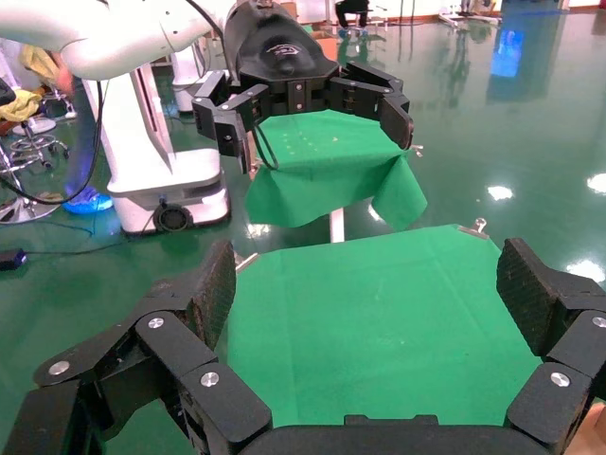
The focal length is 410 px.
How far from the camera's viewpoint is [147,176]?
6.534ft

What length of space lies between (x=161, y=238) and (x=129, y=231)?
0.160 metres

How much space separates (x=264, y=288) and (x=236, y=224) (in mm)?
1313

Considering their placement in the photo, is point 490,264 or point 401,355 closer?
point 401,355

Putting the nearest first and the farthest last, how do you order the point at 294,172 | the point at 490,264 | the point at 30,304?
the point at 490,264 → the point at 294,172 → the point at 30,304

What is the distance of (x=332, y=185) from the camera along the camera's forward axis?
139.6 cm

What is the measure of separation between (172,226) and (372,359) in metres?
1.668

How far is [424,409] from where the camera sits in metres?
0.580

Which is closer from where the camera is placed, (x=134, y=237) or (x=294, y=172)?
(x=294, y=172)

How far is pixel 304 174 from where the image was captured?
1343 mm

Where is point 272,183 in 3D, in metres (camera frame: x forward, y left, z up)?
(1.350, 0.095, 0.142)

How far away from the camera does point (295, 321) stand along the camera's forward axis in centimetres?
74.5

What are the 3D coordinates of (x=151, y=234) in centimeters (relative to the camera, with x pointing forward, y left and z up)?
(216.2, 75.9, -3.7)

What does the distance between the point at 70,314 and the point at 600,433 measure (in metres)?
1.800

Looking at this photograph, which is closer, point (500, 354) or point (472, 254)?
point (500, 354)

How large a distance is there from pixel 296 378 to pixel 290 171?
0.796m

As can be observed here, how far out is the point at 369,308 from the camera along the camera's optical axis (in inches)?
29.73

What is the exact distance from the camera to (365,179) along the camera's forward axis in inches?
55.89

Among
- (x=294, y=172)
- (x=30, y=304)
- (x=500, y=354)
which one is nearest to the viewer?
(x=500, y=354)

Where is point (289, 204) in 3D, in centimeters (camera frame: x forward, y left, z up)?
(138.9, 4.2, 7.7)

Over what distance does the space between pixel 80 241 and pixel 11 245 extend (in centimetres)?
32.7

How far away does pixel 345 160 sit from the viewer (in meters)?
1.340

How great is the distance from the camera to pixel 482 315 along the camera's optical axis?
71.4 cm
